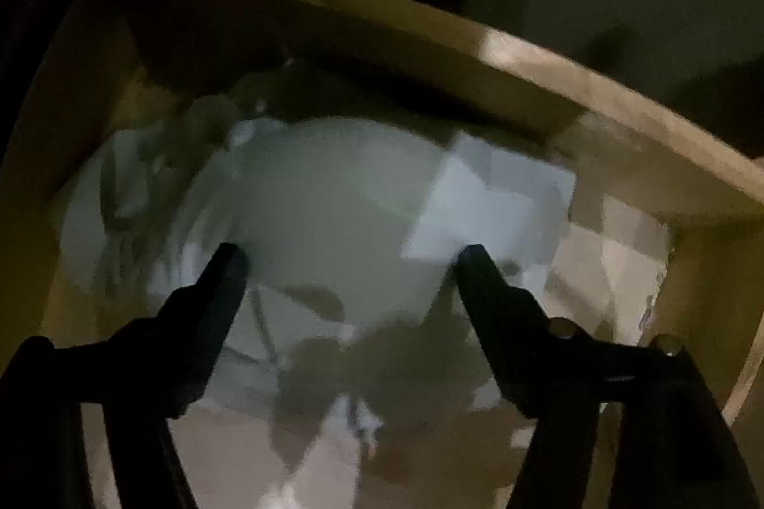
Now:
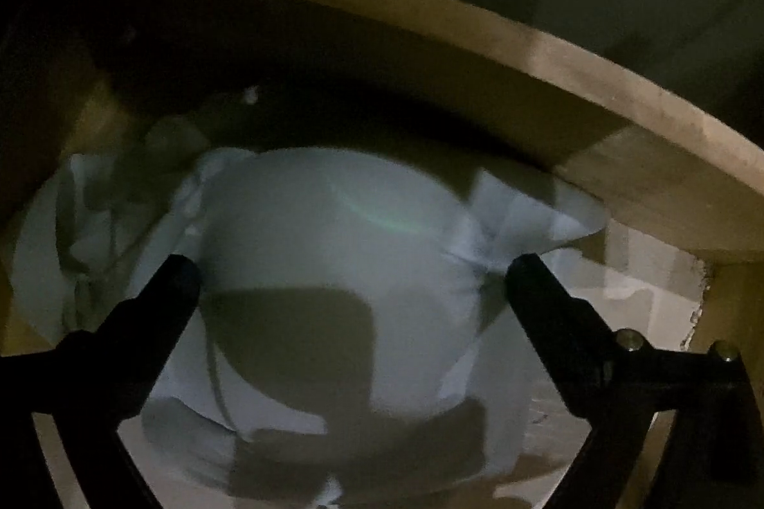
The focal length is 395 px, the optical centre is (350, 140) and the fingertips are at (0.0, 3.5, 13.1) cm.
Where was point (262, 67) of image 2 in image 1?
[287, 50]
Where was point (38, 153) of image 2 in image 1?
[85, 129]
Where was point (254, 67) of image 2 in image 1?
[280, 50]
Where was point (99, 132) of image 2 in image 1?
[141, 107]
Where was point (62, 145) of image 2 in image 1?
[107, 121]
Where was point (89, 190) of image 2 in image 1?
[130, 161]
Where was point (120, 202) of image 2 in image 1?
[164, 168]
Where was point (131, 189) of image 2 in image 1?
[174, 156]
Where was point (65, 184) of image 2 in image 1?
[108, 158]
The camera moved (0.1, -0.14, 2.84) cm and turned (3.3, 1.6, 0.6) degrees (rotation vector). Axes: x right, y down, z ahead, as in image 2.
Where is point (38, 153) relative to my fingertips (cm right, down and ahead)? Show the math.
In image 1: (85, 129)
Lens distortion: too large to triangulate
Depth by eye ≈ 13.9 cm
Right of the camera ≈ -14.2 cm
Down from the camera ≈ 0.6 cm
Offset = (right, down, depth) - fingertips = (-14.2, 0.6, 13.9) - (0.0, 3.5, 13.1) = (-14.2, -2.9, 0.8) cm
Would the fingertips close on that exact spot? no
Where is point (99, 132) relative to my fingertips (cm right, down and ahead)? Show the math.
In image 1: (141, 107)
Lens distortion: too large to triangulate
Depth by eye ≈ 16.0 cm
Right of the camera ≈ -11.9 cm
Down from the camera ≈ -0.4 cm
Offset = (right, down, depth) - fingertips = (-11.9, -0.4, 16.0) - (0.0, 3.5, 13.1) = (-11.9, -3.9, 2.9) cm
Would the fingertips close on that exact spot? no
